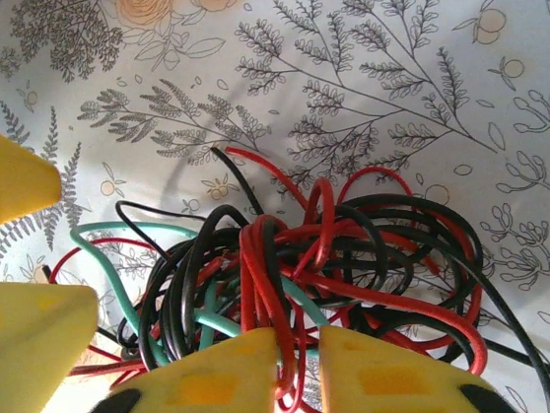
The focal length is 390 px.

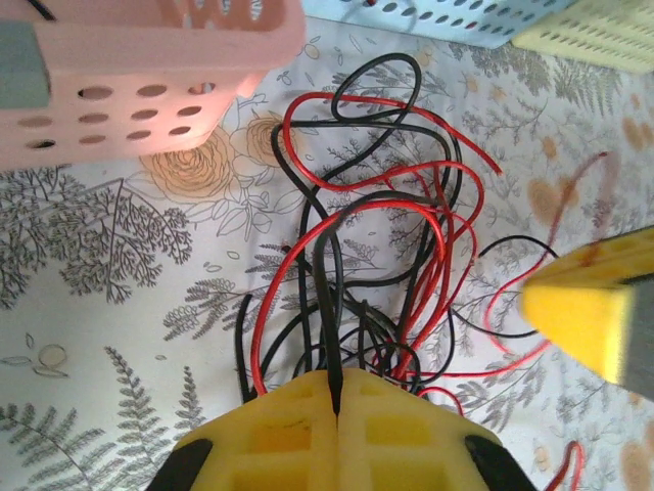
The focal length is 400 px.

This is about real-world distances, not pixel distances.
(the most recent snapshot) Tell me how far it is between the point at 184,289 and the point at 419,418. 5 inches.
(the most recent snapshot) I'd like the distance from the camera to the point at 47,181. 6 inches.
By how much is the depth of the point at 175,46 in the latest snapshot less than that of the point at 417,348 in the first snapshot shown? 2 inches.
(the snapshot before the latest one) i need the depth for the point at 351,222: 5 inches.
